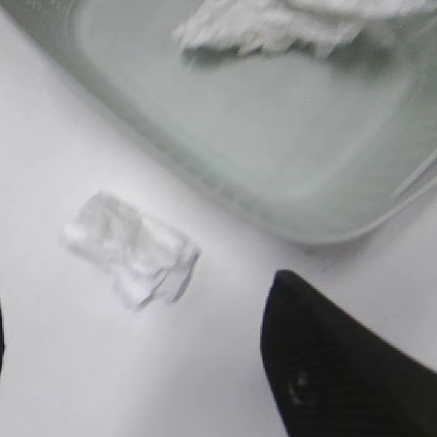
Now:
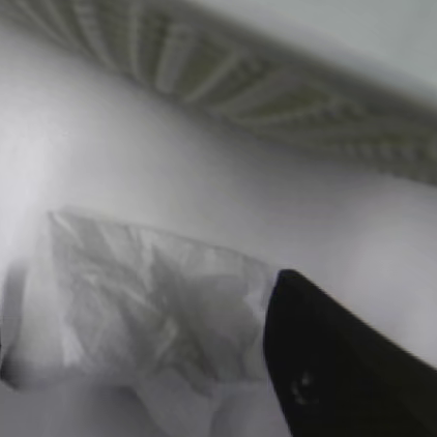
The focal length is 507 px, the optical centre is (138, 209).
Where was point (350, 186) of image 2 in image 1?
[232, 229]
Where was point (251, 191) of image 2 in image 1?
[185, 218]
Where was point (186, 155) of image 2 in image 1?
[160, 194]
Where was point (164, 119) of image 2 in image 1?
[154, 174]
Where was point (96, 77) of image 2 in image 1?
[130, 147]
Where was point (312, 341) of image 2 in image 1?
on the gripper
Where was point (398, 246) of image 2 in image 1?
[247, 265]
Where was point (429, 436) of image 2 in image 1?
on the gripper
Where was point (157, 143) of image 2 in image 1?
[148, 184]
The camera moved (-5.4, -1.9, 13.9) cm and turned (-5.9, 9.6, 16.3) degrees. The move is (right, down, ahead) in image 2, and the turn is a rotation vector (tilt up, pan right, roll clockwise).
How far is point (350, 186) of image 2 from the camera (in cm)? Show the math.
Same point in image 1: (232, 229)
Lens distortion: small
With the camera's turn undone = (232, 229) rotated by (5.9, -9.6, -16.3) degrees = (142, 162)
Parallax in x = 142 - 350 = -208 px
Pixels from centre = 142 - 138 = 4 px
Depth = (focal length * move right - pixels from centre * move ahead) / parallax = (507 * (-5.4) - 4 * 13.9) / (-208) = (-2737.8 - 55.6) / (-208) = -2793.4 / (-208) = 13.4 cm
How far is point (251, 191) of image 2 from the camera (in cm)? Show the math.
Same point in image 1: (185, 218)
Lens distortion: small
With the camera's turn undone = (185, 218) rotated by (5.9, -9.6, -16.3) degrees = (94, 165)
Parallax in x = 94 - 251 = -157 px
Pixels from centre = 94 - 138 = -44 px
Depth = (focal length * move right - pixels from centre * move ahead) / parallax = (507 * (-5.4) - (-44) * 13.9) / (-157) = (-2737.8 - (-611.6)) / (-157) = -2126.2 / (-157) = 13.5 cm
